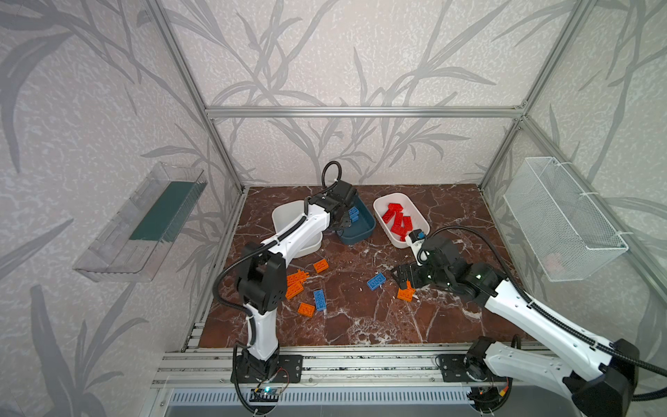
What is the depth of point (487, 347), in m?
0.650
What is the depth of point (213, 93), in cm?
92.0
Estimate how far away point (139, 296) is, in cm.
69.5
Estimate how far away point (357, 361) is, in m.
0.770
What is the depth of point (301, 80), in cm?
89.4
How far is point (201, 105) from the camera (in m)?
0.919
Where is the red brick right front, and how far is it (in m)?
(388, 215), 1.087 m
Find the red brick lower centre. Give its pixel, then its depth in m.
(397, 228), 1.057 m
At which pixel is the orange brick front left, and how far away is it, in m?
(306, 309), 0.850 m
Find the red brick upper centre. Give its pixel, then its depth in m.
(392, 208), 1.096 m
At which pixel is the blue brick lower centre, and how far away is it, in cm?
(373, 283), 90.8 cm
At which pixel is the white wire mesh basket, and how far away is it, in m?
(576, 241), 0.625 m
